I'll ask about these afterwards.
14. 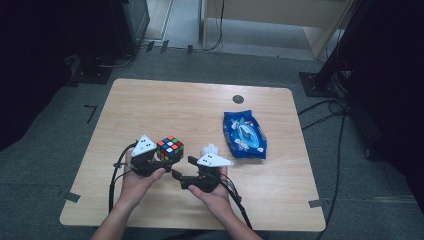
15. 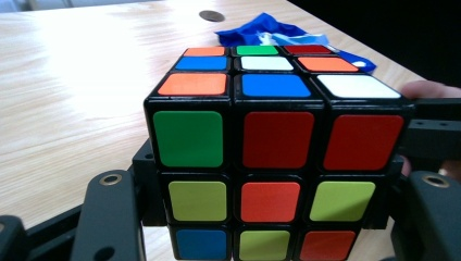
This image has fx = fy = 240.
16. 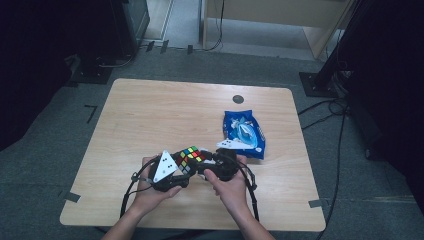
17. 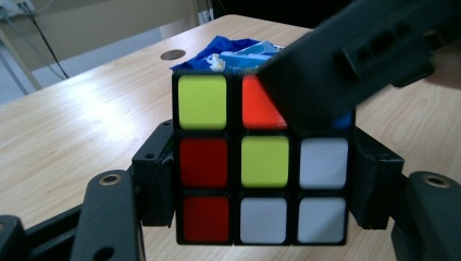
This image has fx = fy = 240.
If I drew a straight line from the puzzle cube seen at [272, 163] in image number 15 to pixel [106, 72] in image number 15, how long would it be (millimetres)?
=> 278 mm
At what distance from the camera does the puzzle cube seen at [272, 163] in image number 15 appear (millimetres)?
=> 63 mm
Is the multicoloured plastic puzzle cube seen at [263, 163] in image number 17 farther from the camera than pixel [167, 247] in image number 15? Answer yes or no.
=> No
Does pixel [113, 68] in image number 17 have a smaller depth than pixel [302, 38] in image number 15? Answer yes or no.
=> No
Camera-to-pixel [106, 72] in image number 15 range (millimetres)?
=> 279 mm
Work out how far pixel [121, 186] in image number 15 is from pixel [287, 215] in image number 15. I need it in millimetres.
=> 51 mm
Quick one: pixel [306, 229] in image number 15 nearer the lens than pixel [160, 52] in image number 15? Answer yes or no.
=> Yes
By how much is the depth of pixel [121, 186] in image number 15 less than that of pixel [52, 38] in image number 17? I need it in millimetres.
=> 1159 mm
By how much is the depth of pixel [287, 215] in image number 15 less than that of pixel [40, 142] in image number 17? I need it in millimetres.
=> 217 mm
